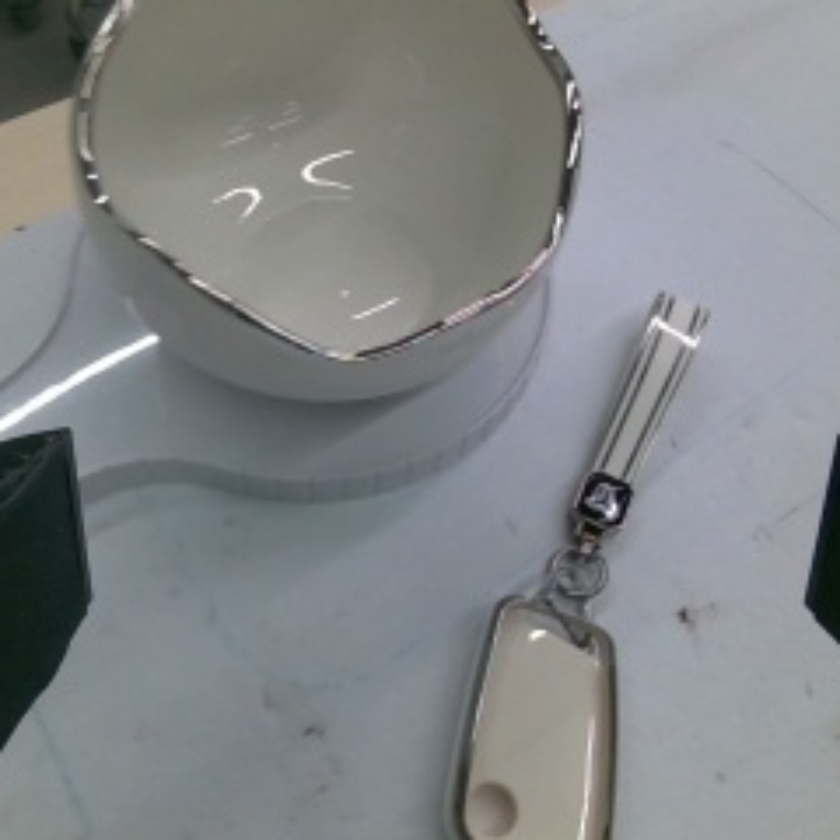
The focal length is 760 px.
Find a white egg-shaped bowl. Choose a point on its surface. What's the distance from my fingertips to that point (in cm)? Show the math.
Where the fingertips would meet: at (436, 470), depth: about 11.4 cm
White egg-shaped bowl: at (327, 145), depth: about 25.3 cm
Ahead = object depth - fingertip depth = 25.3 - 11.4 = 13.9 cm
Right of the fingertips: about -2.4 cm
Down from the fingertips: about -9.9 cm
Total distance = sqrt(ahead^2 + right^2 + down^2) = sqrt(13.9^2 + (-2.4)^2 + (-9.9)^2) = 17.2 cm
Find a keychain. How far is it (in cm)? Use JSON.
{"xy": [537, 747], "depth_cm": 19.4}
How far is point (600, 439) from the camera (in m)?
0.255
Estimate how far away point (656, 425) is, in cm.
25.3
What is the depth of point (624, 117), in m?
0.329
